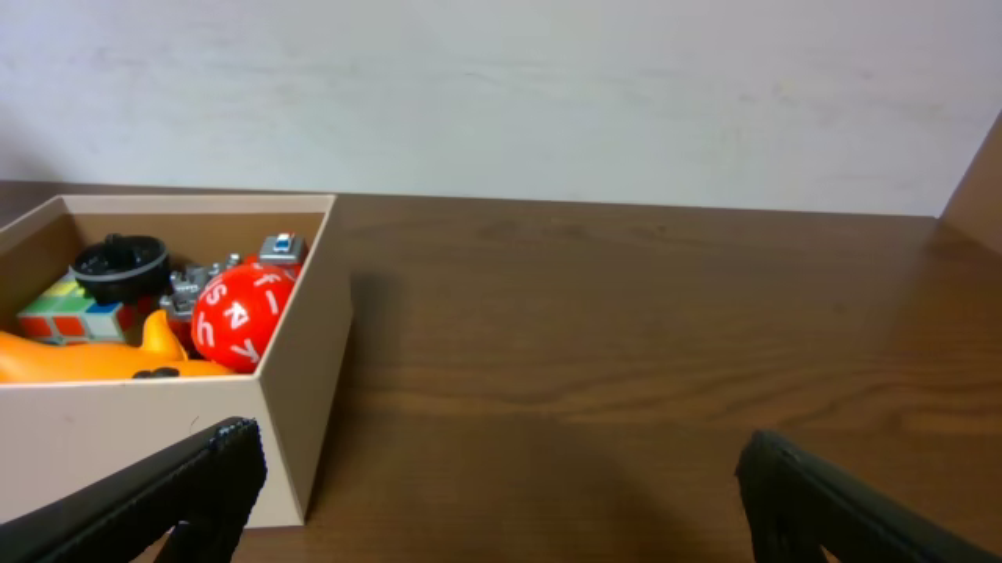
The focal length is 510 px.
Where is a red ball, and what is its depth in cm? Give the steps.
Position in the image: (245, 296)
Endpoints: (214, 362), (258, 265)
Span in the image = sqrt((258 - 214)^2 + (362 - 265)^2) = 107 px
Physical span: about 5.7 cm
Distance = focal length * physical span / span in the image = 510 * 5.7 / 107 = 27.2 cm
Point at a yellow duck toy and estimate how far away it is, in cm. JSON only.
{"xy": [36, 362], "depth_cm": 25.6}
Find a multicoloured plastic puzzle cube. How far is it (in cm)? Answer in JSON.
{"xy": [64, 319], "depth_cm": 30.4}
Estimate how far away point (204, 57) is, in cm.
52.7
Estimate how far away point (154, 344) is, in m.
0.285
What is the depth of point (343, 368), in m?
0.351
